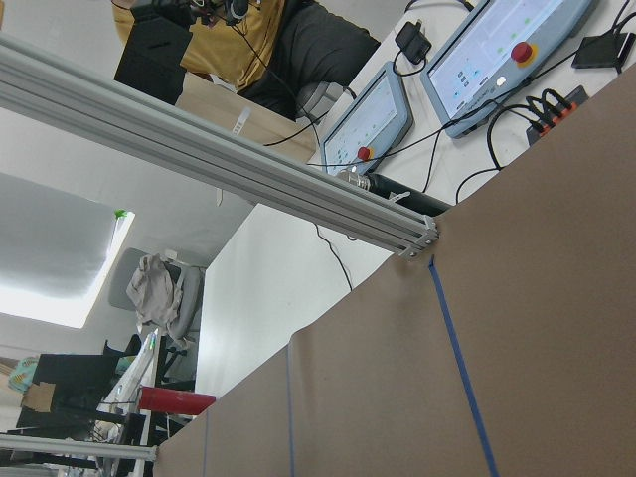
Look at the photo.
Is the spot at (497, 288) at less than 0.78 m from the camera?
yes
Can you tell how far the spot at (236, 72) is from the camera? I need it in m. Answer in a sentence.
The spot at (236, 72) sits 1.526 m from the camera.
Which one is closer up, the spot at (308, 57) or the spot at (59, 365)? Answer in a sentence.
Of the spot at (308, 57) and the spot at (59, 365), the lower depth value goes to the spot at (308, 57).
